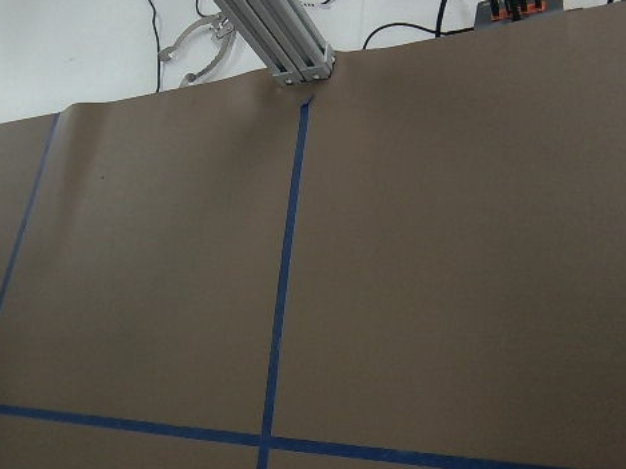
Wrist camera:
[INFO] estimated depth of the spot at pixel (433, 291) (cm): 52.8
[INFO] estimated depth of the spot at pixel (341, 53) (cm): 66.1
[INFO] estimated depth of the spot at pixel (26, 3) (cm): 121.3
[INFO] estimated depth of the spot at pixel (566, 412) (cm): 45.5
